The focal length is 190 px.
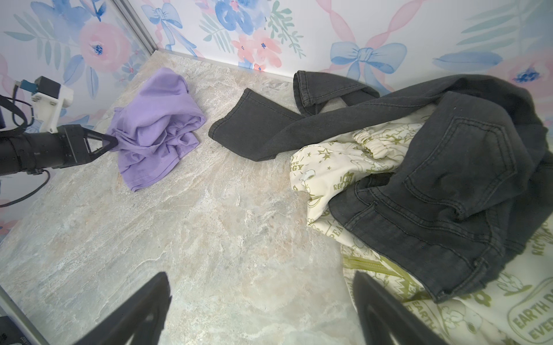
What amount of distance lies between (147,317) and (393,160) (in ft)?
1.173

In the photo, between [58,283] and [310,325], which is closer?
[310,325]

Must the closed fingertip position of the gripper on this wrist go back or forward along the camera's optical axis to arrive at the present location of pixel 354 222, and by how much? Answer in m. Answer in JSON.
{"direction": "forward", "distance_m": 0.207}

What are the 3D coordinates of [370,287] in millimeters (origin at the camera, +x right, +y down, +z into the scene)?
(45, 45, 80)

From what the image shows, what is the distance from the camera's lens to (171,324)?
0.343 m

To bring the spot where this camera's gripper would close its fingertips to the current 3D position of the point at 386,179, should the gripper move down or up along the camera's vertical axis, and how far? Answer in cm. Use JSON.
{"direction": "up", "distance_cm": 4.0}

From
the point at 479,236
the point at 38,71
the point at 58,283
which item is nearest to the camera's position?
the point at 479,236

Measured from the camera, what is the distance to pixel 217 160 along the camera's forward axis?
1.499ft

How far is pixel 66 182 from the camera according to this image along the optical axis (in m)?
0.512

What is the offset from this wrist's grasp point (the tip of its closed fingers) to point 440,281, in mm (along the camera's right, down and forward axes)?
(199, 63, 120)

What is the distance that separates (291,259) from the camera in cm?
35.2

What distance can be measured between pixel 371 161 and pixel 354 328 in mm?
247

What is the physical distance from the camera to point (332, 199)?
0.318m

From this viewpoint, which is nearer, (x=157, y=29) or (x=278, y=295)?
(x=278, y=295)

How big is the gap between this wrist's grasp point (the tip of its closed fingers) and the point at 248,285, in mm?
290

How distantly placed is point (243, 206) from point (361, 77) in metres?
0.387

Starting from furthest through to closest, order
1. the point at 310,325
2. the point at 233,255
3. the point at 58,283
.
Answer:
1. the point at 58,283
2. the point at 233,255
3. the point at 310,325

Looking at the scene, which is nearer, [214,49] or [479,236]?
[479,236]

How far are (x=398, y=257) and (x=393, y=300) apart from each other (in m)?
0.219

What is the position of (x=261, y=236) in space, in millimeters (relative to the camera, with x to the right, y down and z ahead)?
(-3, 117, 375)

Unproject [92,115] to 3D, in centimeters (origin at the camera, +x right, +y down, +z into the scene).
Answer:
(-53.7, -16.9, 61.1)

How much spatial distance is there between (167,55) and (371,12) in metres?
0.596

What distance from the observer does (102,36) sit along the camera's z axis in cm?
57.2

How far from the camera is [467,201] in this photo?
0.809 feet

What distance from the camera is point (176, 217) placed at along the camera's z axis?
0.420 metres

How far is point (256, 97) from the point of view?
0.494 m

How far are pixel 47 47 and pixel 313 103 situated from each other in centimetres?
66.8
